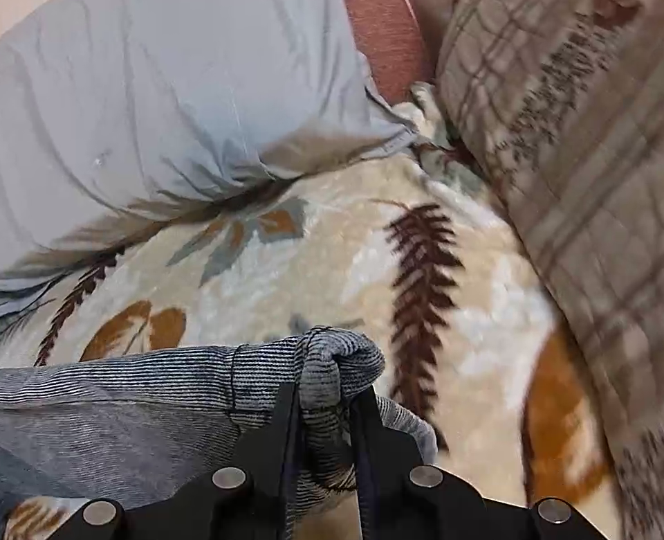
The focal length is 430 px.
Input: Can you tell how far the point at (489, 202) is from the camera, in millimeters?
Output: 350 mm.
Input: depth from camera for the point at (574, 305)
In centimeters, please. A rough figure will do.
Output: 25 cm.
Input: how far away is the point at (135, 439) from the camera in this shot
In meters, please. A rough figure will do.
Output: 0.14 m.
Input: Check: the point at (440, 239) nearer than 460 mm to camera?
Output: Yep.
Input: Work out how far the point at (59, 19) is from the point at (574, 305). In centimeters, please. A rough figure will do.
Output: 60 cm.
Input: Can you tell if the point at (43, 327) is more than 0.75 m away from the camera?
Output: Nope.
